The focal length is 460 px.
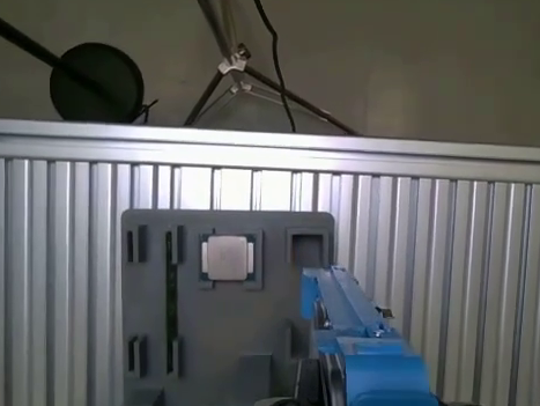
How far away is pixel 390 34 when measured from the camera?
1.28 m

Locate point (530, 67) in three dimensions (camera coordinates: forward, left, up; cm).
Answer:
(127.2, -74.5, 38.9)

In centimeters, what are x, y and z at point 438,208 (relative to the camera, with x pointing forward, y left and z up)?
(45.6, -17.2, -0.6)

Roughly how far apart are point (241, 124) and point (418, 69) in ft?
1.71

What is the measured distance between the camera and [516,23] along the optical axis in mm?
1283

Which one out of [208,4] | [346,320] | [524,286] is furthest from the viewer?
[208,4]

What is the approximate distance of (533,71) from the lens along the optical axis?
1.27 m

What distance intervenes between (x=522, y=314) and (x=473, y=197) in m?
0.13

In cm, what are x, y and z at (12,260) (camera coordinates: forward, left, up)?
(45.8, 24.8, -5.6)

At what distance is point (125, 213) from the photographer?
450 millimetres

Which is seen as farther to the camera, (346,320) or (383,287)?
(383,287)

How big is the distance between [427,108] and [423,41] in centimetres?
19.0

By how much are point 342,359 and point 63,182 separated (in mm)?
410

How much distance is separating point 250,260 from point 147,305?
10.8 cm

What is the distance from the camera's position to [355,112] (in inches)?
49.76

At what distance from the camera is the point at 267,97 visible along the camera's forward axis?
1172 millimetres

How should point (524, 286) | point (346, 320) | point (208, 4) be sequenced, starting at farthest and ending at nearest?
point (208, 4)
point (524, 286)
point (346, 320)

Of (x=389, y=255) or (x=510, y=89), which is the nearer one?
(x=389, y=255)

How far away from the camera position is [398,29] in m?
1.28

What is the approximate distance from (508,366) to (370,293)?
0.17m

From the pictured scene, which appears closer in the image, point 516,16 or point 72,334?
point 72,334

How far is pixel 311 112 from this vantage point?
47.92 inches

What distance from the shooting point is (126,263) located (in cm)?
44.3
